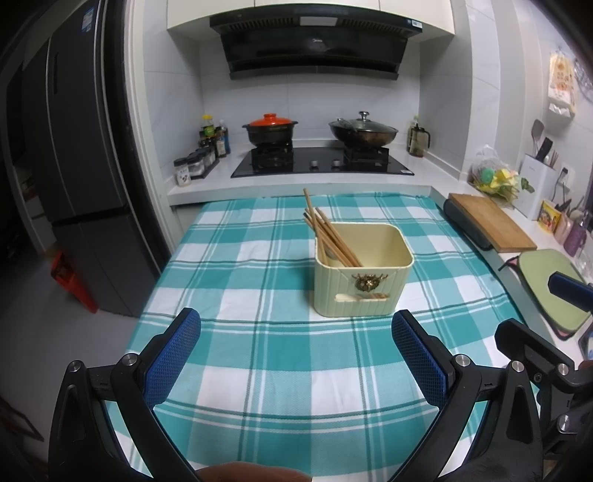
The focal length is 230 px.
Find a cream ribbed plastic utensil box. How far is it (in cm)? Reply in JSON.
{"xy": [344, 291], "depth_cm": 35.8}
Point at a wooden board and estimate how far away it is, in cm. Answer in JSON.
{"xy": [476, 204], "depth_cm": 58.2}
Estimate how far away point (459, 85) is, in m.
0.626
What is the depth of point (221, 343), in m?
0.360
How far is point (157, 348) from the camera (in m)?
0.070
